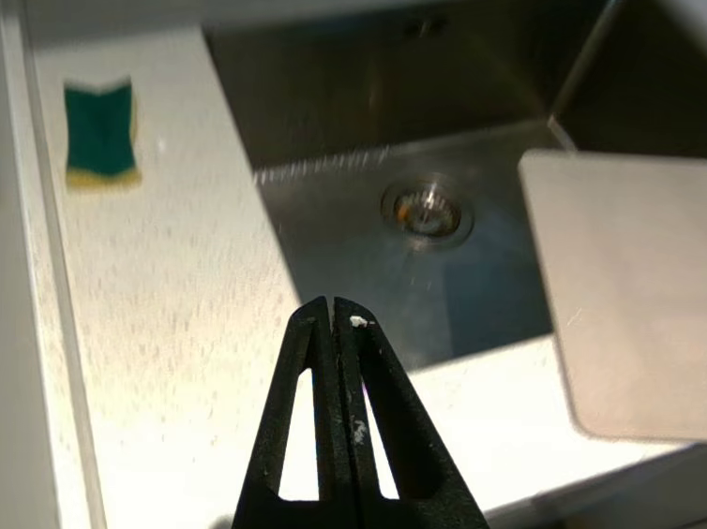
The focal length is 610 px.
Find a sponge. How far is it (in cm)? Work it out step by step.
Pixel: (99, 110)
Endpoints: (68, 138), (133, 133)
Span in the image = √((133 - 68)² + (138 - 133)²) = 65 px
Actual span ≈ 5.0 cm
Depth = focal length · actual span / span in the image = 610 · 5.0 / 65 = 46.9 cm
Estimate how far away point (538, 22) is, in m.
0.707
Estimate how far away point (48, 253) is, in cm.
39.8
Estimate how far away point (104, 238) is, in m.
0.450
